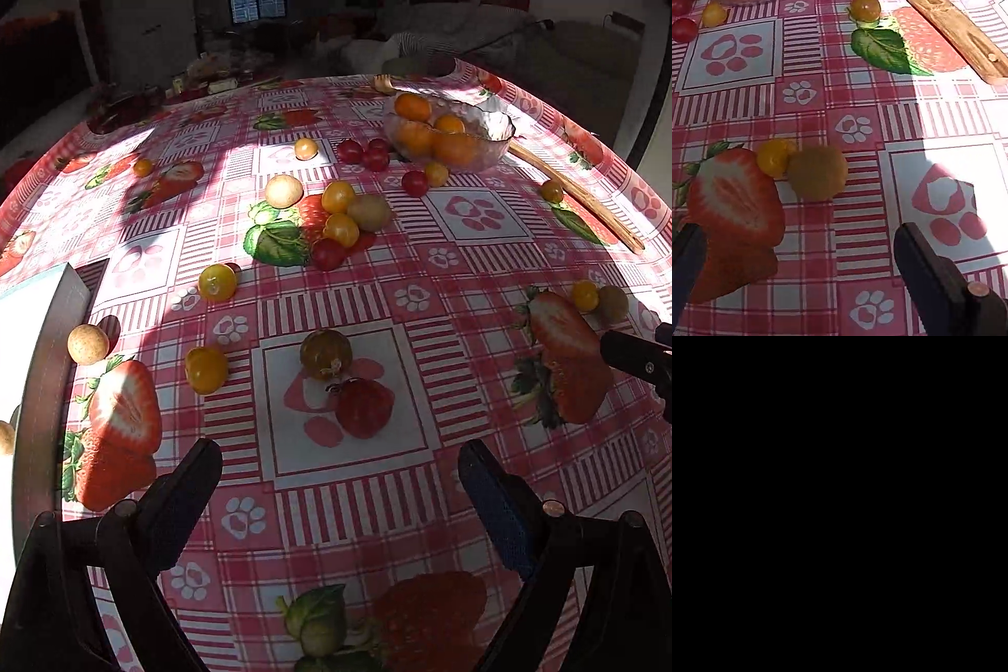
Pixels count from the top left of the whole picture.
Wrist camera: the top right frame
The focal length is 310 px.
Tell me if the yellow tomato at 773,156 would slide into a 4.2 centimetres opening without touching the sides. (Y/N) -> Y
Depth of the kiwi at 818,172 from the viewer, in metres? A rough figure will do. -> 0.13 metres
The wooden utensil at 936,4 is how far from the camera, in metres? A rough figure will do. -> 0.20 metres
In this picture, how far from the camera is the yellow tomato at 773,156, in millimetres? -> 143 millimetres
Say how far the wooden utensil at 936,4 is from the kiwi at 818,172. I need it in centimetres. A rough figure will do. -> 17 centimetres
